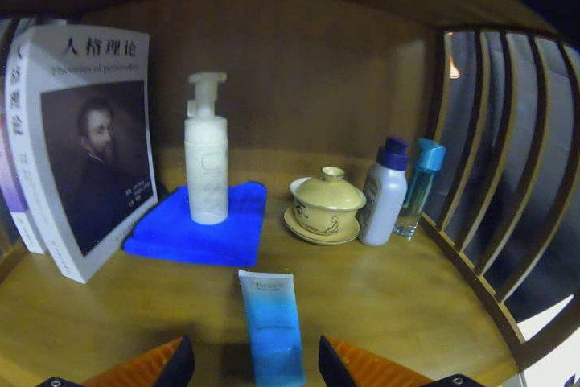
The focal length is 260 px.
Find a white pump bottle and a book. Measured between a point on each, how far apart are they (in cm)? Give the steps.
White pump bottle: pixel (207, 150), depth ~ 23.4 cm
Book: pixel (86, 150), depth ~ 18.1 cm
Gap across the image ~ 9.8 cm
Depth gap = 23.4 - 18.1 = 5.3 cm
Total distance = sqrt(gap across the image**2 + depth gap**2) = sqrt(9.8**2 + 5.3**2) = 11.1 cm
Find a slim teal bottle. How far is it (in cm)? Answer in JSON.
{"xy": [418, 187], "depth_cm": 27.1}
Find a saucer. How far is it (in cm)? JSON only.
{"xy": [321, 240], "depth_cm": 27.0}
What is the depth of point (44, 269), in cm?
21.3
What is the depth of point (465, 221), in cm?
24.3
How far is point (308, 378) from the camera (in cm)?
15.1
